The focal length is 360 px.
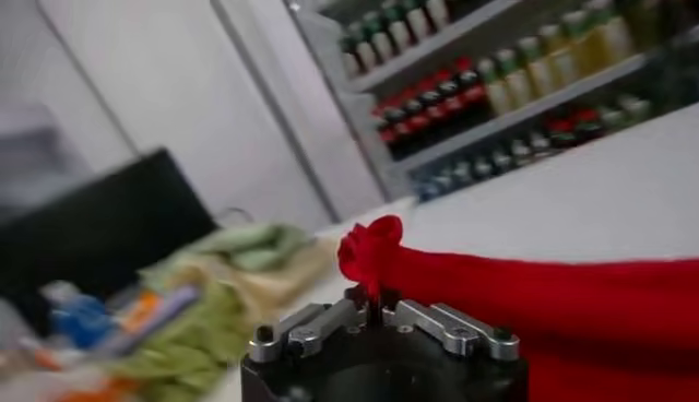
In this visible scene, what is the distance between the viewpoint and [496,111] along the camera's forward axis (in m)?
1.30

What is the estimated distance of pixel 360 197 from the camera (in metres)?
2.27

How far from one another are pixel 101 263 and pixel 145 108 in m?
1.45

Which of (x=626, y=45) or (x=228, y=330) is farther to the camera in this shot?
(x=626, y=45)

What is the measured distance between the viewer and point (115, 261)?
1.37 m

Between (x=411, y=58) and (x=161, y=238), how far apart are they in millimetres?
1191

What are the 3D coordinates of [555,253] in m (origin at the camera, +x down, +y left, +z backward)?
(0.049, -0.213, -0.371)

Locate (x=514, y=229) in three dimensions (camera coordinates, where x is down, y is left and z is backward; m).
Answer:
(0.029, -0.207, -0.449)

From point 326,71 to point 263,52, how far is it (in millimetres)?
1007

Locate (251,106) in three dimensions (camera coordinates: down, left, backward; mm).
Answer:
(-619, 607, -2227)

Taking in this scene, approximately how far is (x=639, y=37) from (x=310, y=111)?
154.1cm

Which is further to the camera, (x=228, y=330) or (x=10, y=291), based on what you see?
(x=10, y=291)

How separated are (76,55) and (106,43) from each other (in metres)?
0.28

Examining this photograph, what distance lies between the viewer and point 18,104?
7.660 feet

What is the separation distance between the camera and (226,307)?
0.53m

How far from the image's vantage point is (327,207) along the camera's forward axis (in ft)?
7.73

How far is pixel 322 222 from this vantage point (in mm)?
2407

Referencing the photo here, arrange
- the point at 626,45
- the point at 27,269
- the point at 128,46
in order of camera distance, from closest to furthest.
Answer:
the point at 626,45 < the point at 27,269 < the point at 128,46

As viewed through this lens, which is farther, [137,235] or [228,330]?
[137,235]

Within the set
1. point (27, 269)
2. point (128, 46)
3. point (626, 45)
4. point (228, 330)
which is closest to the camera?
point (228, 330)

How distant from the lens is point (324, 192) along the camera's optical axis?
2.32 meters

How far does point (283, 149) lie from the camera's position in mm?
2280

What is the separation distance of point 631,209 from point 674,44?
0.97 meters
